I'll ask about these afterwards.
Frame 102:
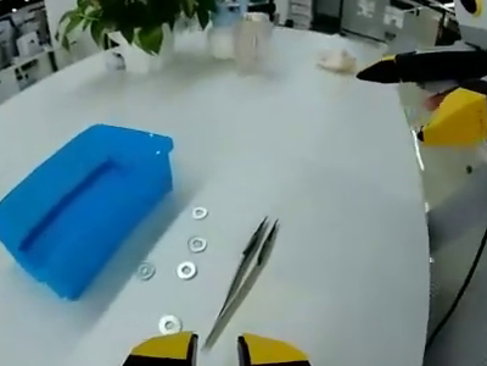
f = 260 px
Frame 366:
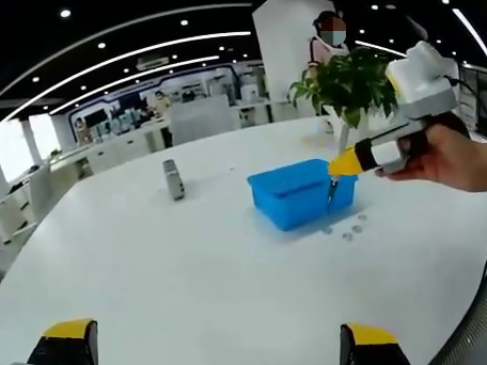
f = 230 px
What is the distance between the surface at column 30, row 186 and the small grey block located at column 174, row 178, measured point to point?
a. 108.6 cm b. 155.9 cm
b
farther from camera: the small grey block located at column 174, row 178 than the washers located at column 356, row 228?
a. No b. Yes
b
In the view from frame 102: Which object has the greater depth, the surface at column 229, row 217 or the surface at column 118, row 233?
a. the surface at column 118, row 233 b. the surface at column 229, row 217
b
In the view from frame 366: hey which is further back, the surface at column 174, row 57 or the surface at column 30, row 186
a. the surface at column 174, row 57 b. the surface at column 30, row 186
a
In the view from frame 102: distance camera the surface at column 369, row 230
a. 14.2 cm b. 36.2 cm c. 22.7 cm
c
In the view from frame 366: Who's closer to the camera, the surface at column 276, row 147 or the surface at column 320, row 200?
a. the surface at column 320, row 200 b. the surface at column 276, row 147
a
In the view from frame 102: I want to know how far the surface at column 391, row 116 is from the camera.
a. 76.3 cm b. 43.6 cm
b
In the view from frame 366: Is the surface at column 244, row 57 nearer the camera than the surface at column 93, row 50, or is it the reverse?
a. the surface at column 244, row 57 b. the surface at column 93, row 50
b
